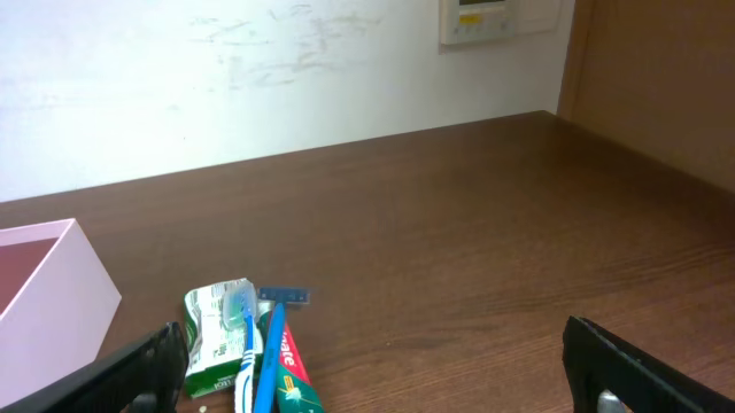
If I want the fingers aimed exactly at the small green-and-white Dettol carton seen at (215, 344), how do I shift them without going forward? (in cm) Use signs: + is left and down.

10.8, 13.1

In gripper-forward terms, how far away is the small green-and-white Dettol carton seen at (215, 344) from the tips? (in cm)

12.8

